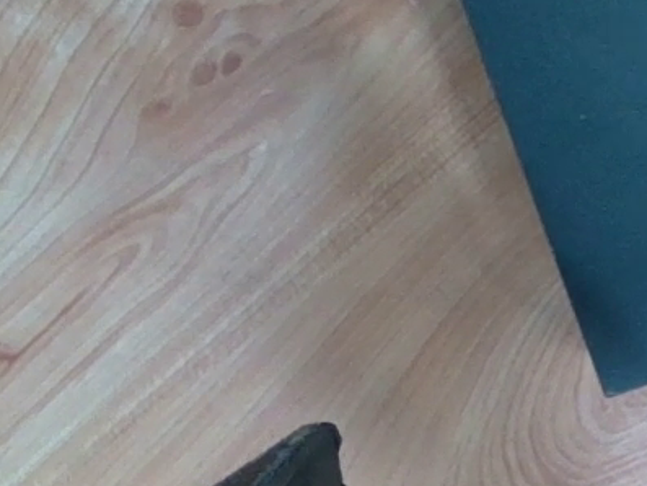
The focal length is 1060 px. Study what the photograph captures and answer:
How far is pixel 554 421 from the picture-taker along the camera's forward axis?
212mm

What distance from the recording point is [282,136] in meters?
0.209

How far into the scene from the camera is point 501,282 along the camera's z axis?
8.17 inches

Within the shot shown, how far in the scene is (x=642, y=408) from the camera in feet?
0.683

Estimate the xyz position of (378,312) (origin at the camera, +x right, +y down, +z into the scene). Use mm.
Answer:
(12, 14, 213)

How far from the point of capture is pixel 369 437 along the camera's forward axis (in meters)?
0.220

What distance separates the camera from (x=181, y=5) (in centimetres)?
20.6

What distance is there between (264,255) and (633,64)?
0.270 feet

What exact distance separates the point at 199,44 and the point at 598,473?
11.5cm

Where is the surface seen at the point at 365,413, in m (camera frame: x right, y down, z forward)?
(0.009, 0.035, 0.218)

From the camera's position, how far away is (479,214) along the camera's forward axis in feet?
0.673

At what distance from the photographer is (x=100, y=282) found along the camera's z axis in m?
0.221

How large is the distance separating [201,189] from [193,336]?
0.098 ft

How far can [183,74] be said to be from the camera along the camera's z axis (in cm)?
20.9

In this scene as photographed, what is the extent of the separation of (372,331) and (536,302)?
0.033 m

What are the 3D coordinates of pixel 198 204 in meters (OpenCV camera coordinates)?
(-0.023, -0.007, 0.214)

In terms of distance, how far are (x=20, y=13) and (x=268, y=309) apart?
69 millimetres
